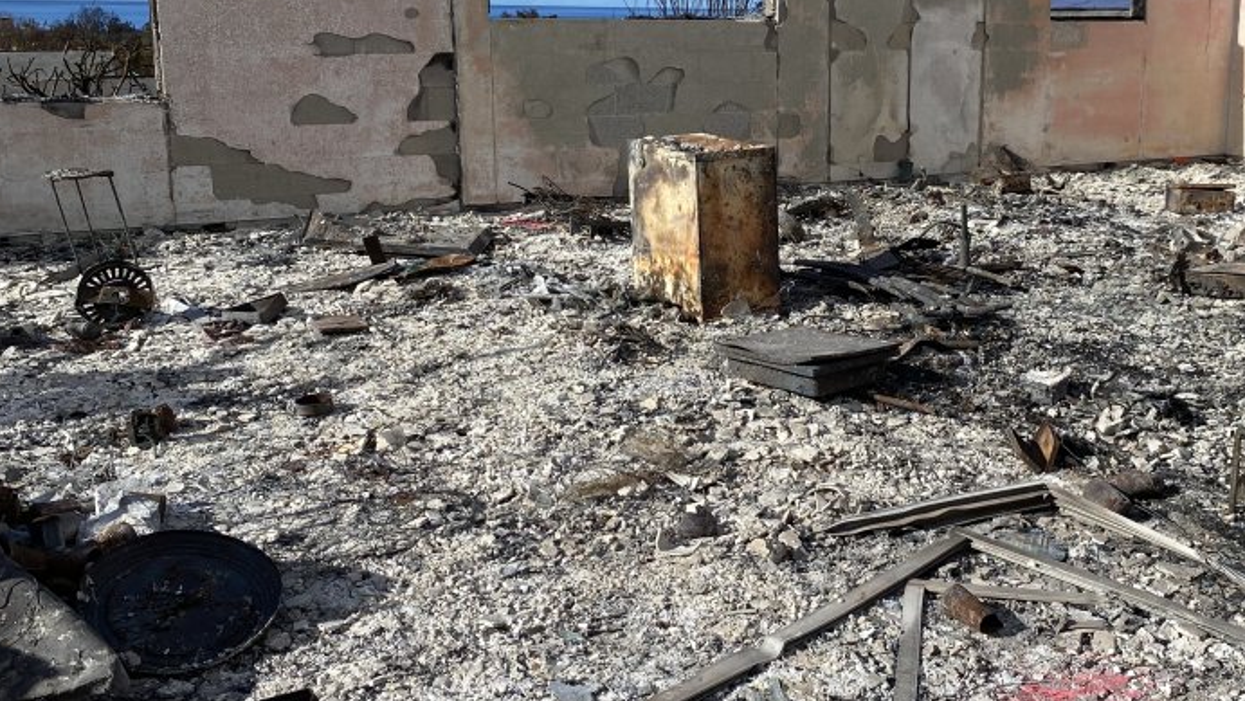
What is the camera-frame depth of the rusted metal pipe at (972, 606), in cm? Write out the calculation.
Opposite edges: (943, 592), (1000, 630)
True size parallel to the image plane ≈ 21.6 cm
Size in pixels = √((1000 - 943)² + (630 - 592)²) = 69 px
Focal length ≈ 1260 px
Depth = focal length · true size / size in pixels = 1260 · 21.6 / 69 = 394.4 cm
